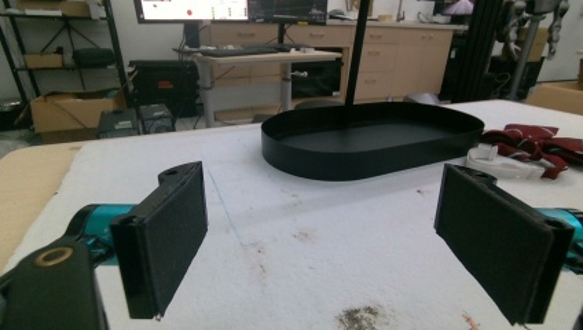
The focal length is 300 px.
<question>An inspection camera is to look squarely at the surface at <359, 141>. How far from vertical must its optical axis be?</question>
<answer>1 degree</answer>
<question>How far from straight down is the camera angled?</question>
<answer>65 degrees</answer>
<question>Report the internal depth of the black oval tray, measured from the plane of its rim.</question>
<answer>3.1 centimeters</answer>
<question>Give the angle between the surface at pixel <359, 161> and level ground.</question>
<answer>87 degrees</answer>
